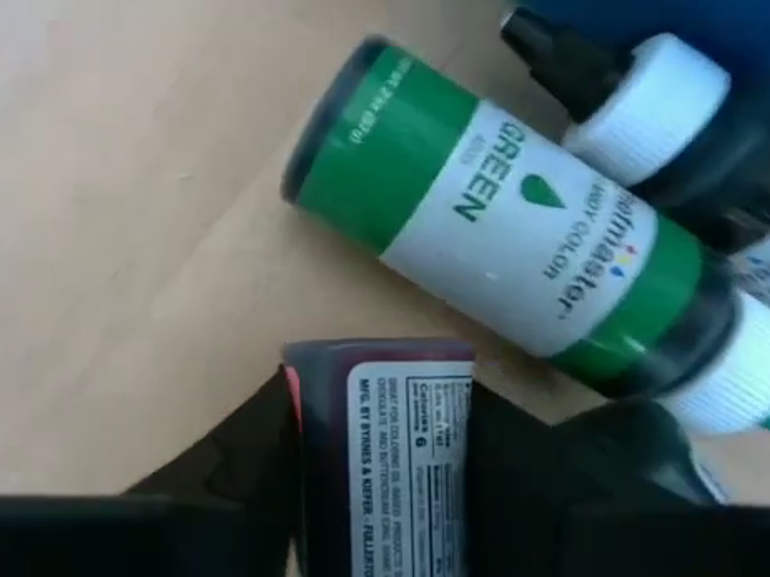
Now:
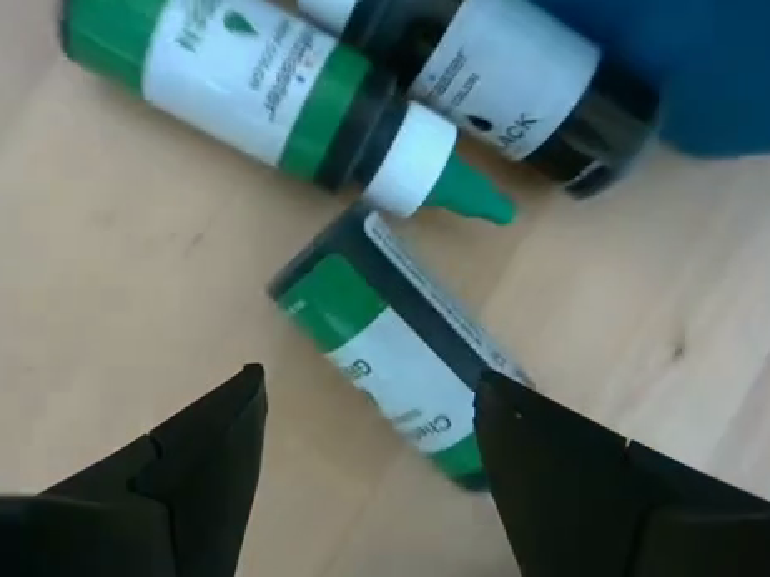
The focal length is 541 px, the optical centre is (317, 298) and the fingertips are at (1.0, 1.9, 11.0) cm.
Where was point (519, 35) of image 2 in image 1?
out of view
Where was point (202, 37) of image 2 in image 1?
[485, 202]
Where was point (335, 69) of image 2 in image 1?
[662, 260]
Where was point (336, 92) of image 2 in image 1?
[665, 293]
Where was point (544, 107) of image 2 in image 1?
out of view
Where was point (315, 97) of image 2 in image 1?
[633, 297]
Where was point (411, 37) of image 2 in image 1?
[731, 205]
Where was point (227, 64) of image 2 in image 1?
[516, 242]
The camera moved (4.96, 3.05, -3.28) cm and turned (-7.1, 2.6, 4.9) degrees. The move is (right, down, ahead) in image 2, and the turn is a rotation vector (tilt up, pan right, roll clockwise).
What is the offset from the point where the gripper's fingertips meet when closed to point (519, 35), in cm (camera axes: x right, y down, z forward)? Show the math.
Same point in image 1: out of view, so can't triangulate
Depth by eye ≈ 13.5 cm
Right of the camera = (x - centre x) · depth / focal length = (519 - 317) · 13.5 / 541 = 5.0 cm
Down from the camera = (y - centre y) · depth / focal length = (35 - 298) · 13.5 / 541 = -6.6 cm
From the fingertips = (right, down, depth) - fingertips = (5.0, -6.6, 13.5) - (1.0, 1.9, 11.0) = (4.0, -8.5, 2.5) cm
Between the fingers? no
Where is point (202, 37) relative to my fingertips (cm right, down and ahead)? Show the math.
Same point in image 1: (485, 202)
Lens distortion: small
With the camera's turn undone = (485, 202) rotated by (7.1, -2.6, -4.9) degrees = (451, 119)
Disparity in x = 451 - 202 = 249 px
Pixels from centre = 451 - 317 = 134 px
Depth = (focal length · move right - pixels from centre · move ahead) / disparity = (541 · 4.96 - 134 · (-3.28)) / 249 = (2683.36 - (-439.52)) / 249 = 3122.88 / 249 = 12.5 cm
Right of the camera = (x - centre x) · depth / focal length = (202 - 317) · 12.5 / 541 = -2.7 cm
Down from the camera = (y - centre y) · depth / focal length = (37 - 298) · 12.5 / 541 = -6.0 cm
From the fingertips = (right, down, depth) - fingertips = (-2.7, -6.0, 12.5) - (1.0, 1.9, 11.0) = (-3.7, -7.9, 1.5) cm
Between the fingers? no
